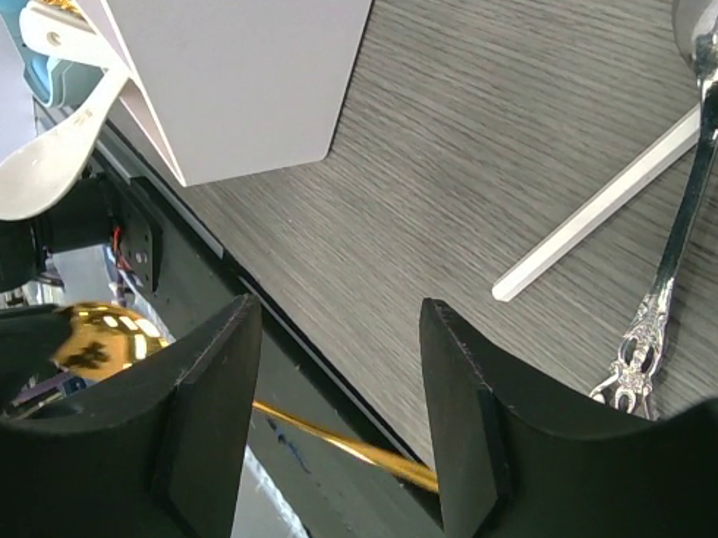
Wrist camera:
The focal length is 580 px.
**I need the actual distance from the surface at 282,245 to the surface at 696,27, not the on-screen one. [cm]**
Around 22.8 cm, point to point.

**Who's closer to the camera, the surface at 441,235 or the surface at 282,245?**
The surface at 441,235, I think.

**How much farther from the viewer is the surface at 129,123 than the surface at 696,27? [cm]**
33.0 cm farther.

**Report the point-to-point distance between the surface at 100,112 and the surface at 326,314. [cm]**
Close to 14.8 cm.

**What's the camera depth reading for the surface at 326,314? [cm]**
I'd say 29.9 cm.

